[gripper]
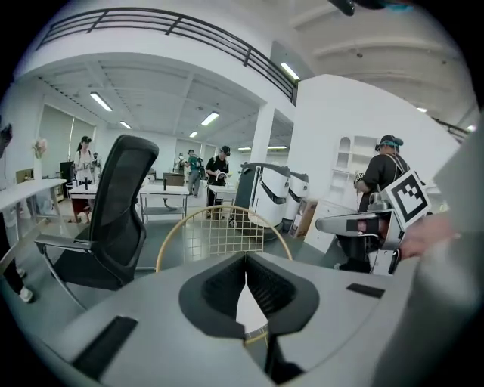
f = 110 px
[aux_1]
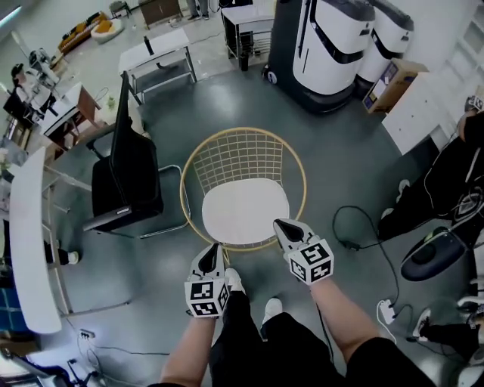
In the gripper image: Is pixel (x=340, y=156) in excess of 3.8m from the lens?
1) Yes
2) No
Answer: 2) No
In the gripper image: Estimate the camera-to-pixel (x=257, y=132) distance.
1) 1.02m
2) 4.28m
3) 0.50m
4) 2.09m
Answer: 4) 2.09m
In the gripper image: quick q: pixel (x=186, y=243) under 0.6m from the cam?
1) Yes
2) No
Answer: 2) No
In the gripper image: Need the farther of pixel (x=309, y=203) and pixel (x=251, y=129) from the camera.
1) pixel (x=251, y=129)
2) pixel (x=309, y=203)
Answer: 1) pixel (x=251, y=129)
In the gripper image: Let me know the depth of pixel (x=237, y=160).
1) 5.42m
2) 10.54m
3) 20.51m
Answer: 1) 5.42m
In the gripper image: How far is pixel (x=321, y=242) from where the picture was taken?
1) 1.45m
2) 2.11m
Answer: 1) 1.45m
